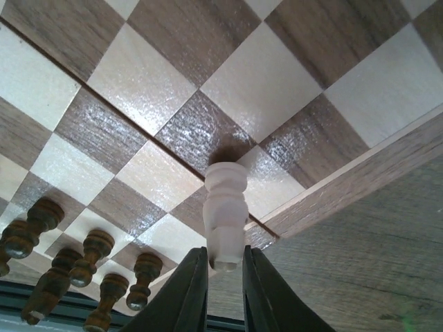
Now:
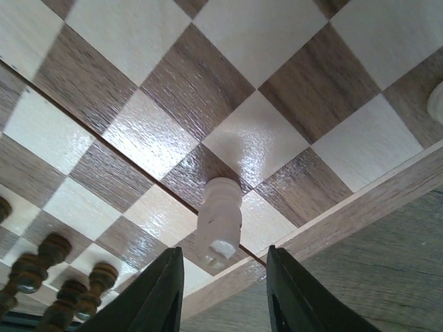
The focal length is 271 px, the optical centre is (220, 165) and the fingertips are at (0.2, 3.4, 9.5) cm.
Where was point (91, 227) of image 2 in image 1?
[82, 191]
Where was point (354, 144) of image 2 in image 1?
[374, 88]
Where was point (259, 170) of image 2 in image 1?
[265, 122]
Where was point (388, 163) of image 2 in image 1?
[412, 112]
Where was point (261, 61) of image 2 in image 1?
out of view
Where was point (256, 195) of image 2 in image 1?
[261, 152]
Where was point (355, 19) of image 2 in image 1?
out of view
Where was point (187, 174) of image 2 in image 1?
[184, 128]
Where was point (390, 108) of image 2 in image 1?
[420, 42]
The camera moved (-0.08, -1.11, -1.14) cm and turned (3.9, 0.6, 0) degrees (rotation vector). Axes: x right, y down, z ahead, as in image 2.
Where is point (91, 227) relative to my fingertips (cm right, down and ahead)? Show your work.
In image 1: (82, 191)
Lens distortion: small
With the camera's turn undone = (82, 191) rotated by (-3.9, -0.6, 0) degrees = (77, 210)
Disparity in y = 210 - 227 = -17 px
Pixels from centre = 210 - 165 = 45 px
Depth = (focal length × move down - pixels from centre × move ahead) / disparity = (271 × (-1.11) - 45 × (-1.14)) / (-17) = (-300.81 - (-51.3)) / (-17) = -249.51 / (-17) = 14.7 cm
Right of the camera = (x - centre x) × depth / focal length = (91 - 220) × 14.7 / 271 = -7.0 cm
Down from the camera = (y - centre y) × depth / focal length = (227 - 165) × 14.7 / 271 = 3.4 cm
Offset = (right, down, depth) - fingertips = (-7.0, 3.4, 14.7) - (0.2, 3.4, 9.5) = (-7.2, 0.0, 5.2) cm
Between the fingers? no
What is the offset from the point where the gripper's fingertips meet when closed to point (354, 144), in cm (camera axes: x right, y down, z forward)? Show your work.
In image 1: (374, 88)
Lens distortion: small
With the camera's turn undone = (374, 88) rotated by (-3.9, -0.6, 0) degrees = (368, 108)
Disparity in y = 108 - 144 = -36 px
Pixels from centre = 108 - 165 = -57 px
Depth = (focal length × move down - pixels from centre × move ahead) / disparity = (271 × (-1.11) - (-57) × (-1.14)) / (-36) = (-300.81 - 64.98) / (-36) = -365.79 / (-36) = 10.2 cm
Right of the camera = (x - centre x) × depth / focal length = (354 - 220) × 10.2 / 271 = 5.0 cm
Down from the camera = (y - centre y) × depth / focal length = (144 - 165) × 10.2 / 271 = -0.8 cm
Offset = (right, down, depth) - fingertips = (5.0, -0.8, 10.2) - (0.2, 3.4, 9.5) = (4.8, -4.2, 0.7) cm
Between the fingers? no
